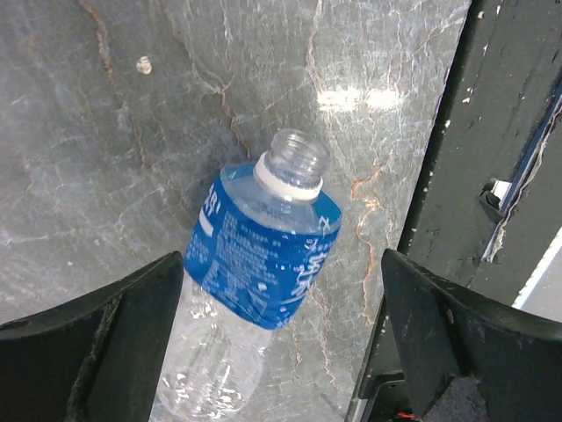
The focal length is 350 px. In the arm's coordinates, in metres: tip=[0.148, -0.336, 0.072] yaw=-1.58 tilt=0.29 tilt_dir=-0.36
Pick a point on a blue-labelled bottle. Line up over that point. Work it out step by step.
Blue-labelled bottle: at (264, 256)
Spot straight below the gripper: (281, 253)
Gap right in the picture ≈ -0.007 m
Gap up in the picture ≈ -0.002 m
Picture right, in the arm's axes = (cos(yaw), sin(yaw)) = (cos(-1.58), sin(-1.58)) = (-0.009, -1.000)
Picture up, in the arm's axes = (-sin(yaw), cos(yaw)) = (1.000, -0.009)
Move = gap right × picture right + gap up × picture up = -0.007 × (-0.009, -1.000) + (-0.002) × (1.000, -0.009) = (-0.002, 0.007) m
Target = tip + move = (0.148, -0.336) + (-0.002, 0.007) = (0.146, -0.329) m
Length of the move = √((-0.002)² + 0.007²) = 0.007 m
Lined up to begin with (within 0.02 m)? 0.007 < 0.02, so yes
